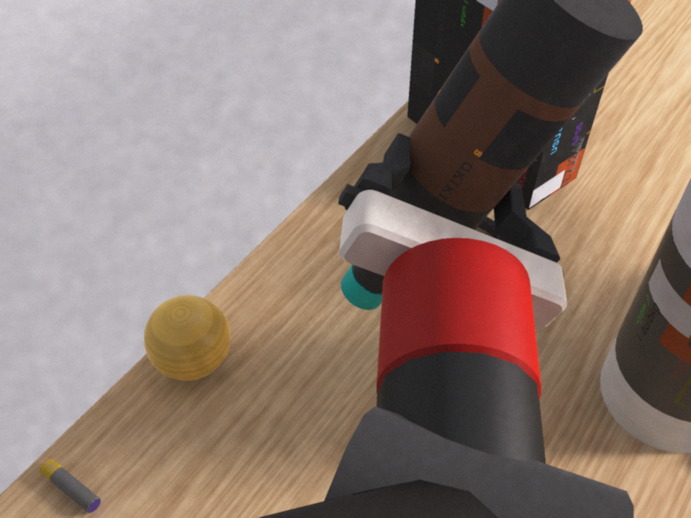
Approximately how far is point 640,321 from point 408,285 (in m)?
0.190

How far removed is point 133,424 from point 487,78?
320mm

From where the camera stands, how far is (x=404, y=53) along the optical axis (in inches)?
79.52

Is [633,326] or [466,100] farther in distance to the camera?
[633,326]

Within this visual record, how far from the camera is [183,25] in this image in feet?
6.907

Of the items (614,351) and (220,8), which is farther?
(220,8)

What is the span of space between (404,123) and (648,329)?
1.061 feet

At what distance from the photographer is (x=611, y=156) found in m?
0.671

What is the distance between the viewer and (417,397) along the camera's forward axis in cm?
29.4

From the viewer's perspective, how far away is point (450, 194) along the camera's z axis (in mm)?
399

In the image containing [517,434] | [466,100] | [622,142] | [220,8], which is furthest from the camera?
[220,8]

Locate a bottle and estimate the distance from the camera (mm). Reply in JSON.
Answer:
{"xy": [504, 108], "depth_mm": 359}

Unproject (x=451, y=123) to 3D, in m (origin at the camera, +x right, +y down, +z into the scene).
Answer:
(0.051, -0.066, 0.380)

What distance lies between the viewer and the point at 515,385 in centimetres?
29.8

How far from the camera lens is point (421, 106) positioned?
0.679 meters

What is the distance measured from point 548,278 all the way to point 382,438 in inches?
5.87

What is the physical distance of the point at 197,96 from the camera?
6.284ft

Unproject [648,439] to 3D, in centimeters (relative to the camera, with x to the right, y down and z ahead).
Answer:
(19.3, 11.4, 49.7)
